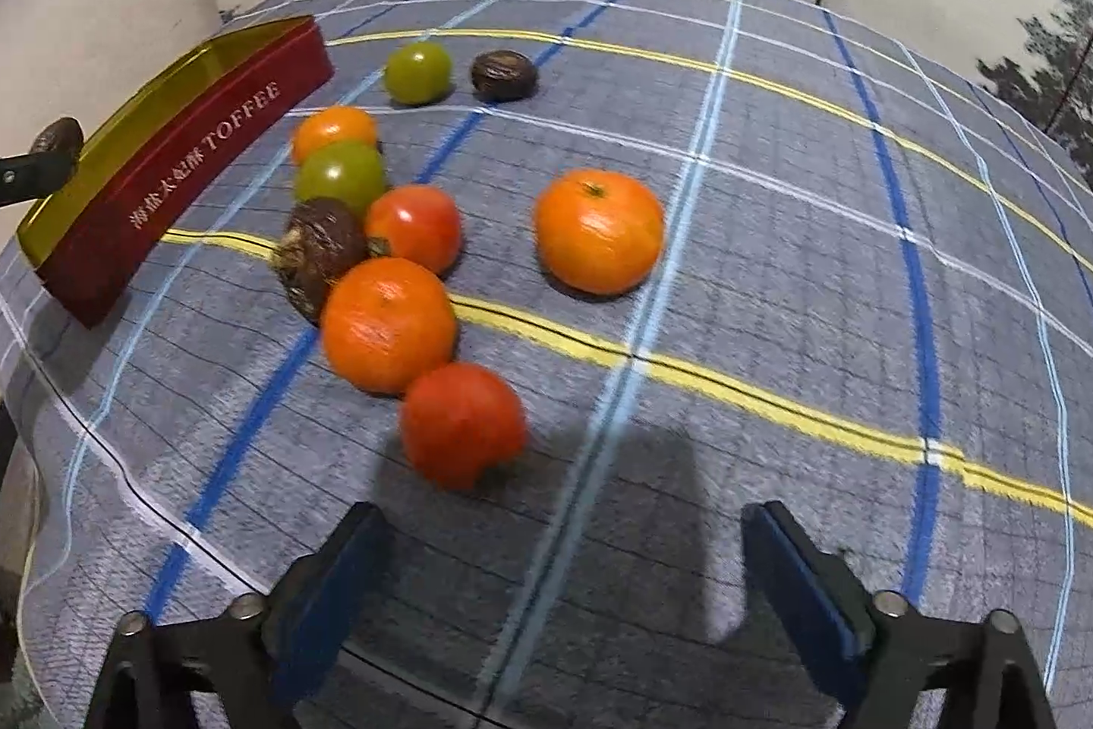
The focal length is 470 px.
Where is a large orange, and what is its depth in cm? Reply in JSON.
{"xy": [597, 225], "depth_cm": 12.5}
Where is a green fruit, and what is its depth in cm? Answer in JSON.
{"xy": [420, 67], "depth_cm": 18.8}
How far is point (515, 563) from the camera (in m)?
0.109
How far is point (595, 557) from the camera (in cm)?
11.0
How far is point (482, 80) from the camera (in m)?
0.195
